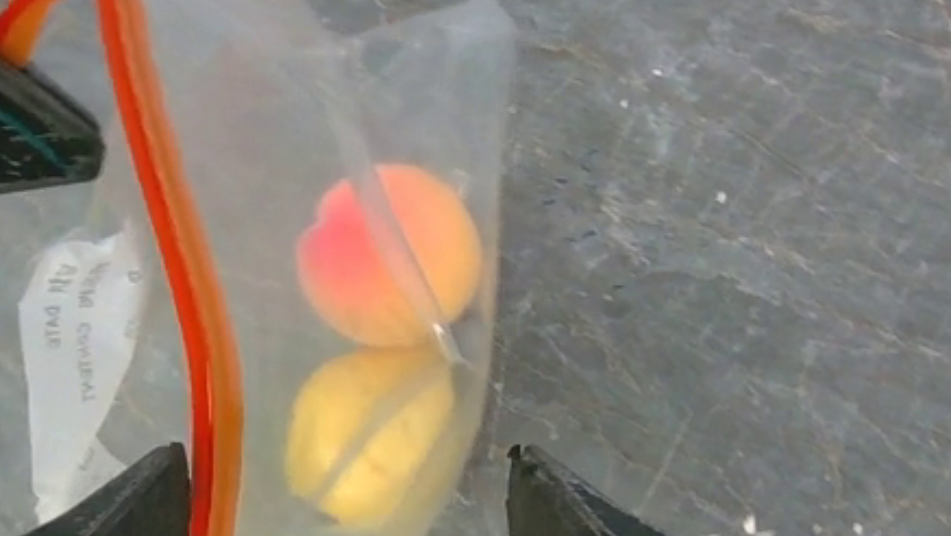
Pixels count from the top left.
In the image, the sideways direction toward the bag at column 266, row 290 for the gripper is left.
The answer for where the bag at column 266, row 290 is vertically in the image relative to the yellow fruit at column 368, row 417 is up.
